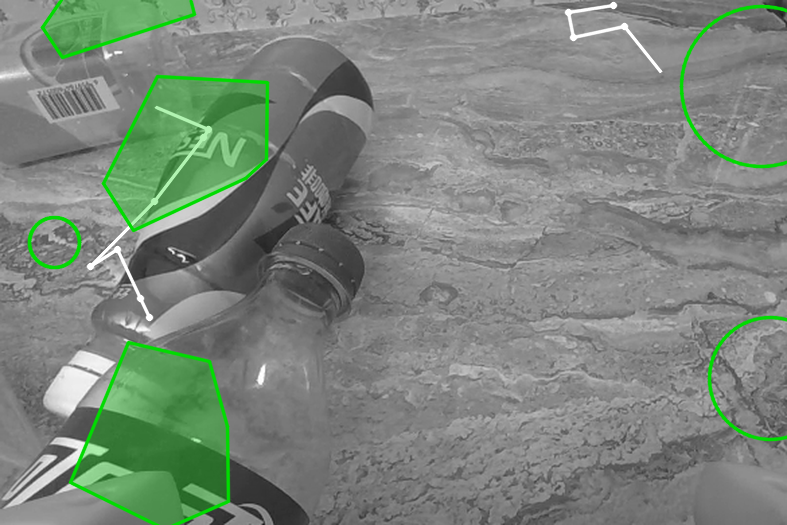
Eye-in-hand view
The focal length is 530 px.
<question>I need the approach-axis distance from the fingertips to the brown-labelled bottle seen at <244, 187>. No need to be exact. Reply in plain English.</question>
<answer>I'd say 11 cm.</answer>
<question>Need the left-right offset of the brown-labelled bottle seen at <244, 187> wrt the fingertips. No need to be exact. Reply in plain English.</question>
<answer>7 cm to the left or so.</answer>
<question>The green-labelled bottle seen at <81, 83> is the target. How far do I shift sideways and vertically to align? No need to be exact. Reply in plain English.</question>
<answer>17 cm to the left and 6 cm up to line up with the green-labelled bottle seen at <81, 83>.</answer>
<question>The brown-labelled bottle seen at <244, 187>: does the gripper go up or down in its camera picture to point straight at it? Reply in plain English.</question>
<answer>Direction: up.</answer>
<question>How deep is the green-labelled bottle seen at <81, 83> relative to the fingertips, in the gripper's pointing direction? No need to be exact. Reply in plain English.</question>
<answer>Close to 20 cm.</answer>
